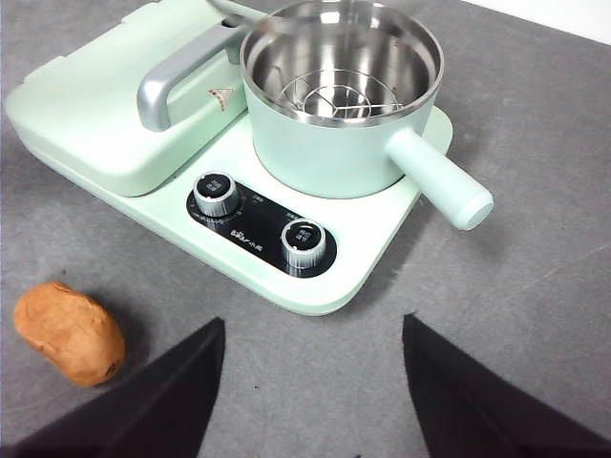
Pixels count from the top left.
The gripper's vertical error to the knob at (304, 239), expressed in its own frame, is 5.0cm down.
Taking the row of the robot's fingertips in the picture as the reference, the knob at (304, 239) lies above it.
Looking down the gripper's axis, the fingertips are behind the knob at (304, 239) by 18.8cm.
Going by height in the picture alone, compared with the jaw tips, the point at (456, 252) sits higher.
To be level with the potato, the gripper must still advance 15.7cm.
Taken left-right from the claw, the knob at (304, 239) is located 0.7cm left.
